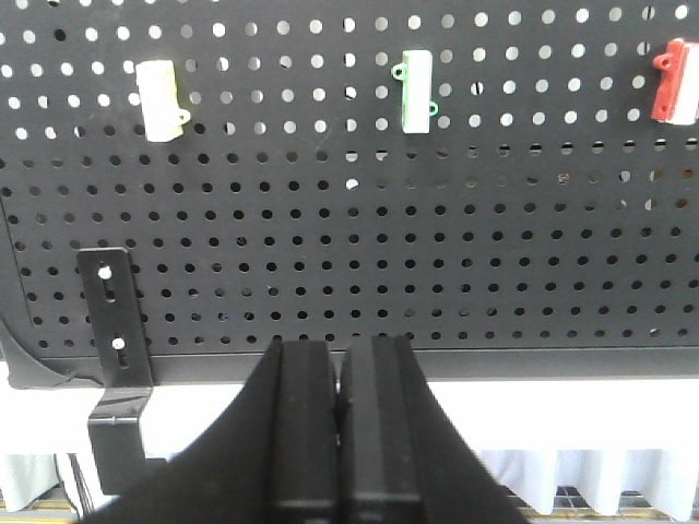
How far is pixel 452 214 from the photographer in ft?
1.000

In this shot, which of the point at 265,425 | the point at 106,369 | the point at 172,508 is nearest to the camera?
the point at 172,508

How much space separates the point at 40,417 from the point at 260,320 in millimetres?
152

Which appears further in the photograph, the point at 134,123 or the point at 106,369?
the point at 106,369

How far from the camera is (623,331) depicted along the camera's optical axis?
1.078ft

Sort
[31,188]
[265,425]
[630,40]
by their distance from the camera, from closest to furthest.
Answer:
[265,425] < [630,40] < [31,188]

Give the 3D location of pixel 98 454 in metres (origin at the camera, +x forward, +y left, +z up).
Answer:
(0.325, 0.143, -0.129)

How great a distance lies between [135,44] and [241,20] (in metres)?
0.056

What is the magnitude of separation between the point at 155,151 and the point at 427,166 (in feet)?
0.489

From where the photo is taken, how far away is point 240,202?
0.305 m

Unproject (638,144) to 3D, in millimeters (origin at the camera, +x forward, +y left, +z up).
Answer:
(291, -161, 51)

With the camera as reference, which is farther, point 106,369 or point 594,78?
point 106,369

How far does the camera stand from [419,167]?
11.67 inches

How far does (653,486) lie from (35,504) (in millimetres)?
1456

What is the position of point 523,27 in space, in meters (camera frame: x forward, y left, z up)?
(0.273, -0.094, 0.106)

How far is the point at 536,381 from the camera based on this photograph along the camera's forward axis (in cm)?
34.1

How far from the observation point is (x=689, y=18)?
27.2cm

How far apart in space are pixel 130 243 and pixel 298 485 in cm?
27.1

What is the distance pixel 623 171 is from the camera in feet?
0.984

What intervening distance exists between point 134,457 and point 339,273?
165 mm

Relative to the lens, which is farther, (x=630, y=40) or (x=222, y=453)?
(x=630, y=40)

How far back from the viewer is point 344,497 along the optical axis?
7.2 cm

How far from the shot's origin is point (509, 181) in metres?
0.298
